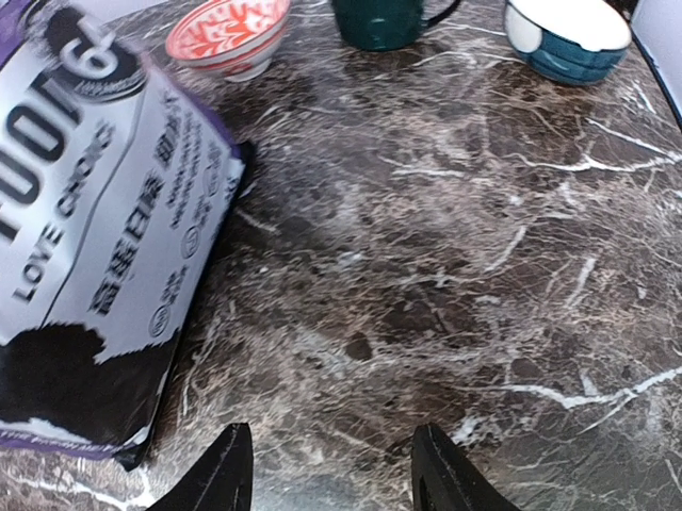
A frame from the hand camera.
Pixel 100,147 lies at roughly 107 millimetres from the camera.
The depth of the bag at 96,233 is 112 millimetres.
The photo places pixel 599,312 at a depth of 184 millimetres.
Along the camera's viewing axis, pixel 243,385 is 207 millimetres out.
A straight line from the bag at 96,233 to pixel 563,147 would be 294 millimetres long.
